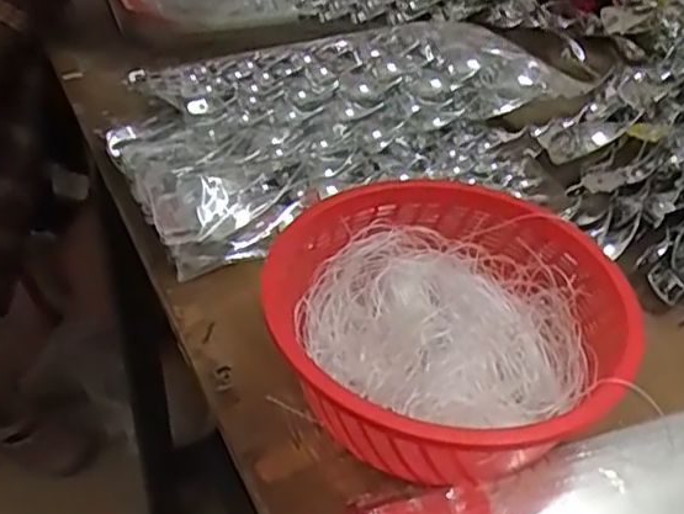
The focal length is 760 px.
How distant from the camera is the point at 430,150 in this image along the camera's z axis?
581 mm

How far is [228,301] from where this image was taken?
452mm

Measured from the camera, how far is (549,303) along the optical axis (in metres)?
0.428

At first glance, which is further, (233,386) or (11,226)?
(11,226)

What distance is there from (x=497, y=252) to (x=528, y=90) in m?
0.202

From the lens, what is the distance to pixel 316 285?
1.381 ft

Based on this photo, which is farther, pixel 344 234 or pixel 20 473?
pixel 20 473

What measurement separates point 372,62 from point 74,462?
838 mm

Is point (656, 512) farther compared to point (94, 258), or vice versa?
point (94, 258)

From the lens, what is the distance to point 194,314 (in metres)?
0.451

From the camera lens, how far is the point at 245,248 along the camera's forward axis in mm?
462

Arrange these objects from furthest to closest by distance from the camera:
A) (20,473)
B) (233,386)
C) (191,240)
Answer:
(20,473)
(191,240)
(233,386)

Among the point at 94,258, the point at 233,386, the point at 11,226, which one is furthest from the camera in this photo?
the point at 94,258

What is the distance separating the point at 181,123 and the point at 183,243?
0.095 meters

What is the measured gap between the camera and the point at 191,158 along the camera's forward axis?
487 mm

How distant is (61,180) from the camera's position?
78.2 centimetres

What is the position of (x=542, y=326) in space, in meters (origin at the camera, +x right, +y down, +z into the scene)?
(0.112, 0.039, 0.422)

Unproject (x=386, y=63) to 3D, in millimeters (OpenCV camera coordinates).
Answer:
(33, -145, 564)

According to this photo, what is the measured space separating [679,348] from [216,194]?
0.300 metres

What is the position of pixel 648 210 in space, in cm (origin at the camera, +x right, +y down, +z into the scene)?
(21.1, -3.2, 51.4)

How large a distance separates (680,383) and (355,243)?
21.0 centimetres

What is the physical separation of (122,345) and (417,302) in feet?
2.503

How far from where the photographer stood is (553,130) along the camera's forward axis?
0.576 metres
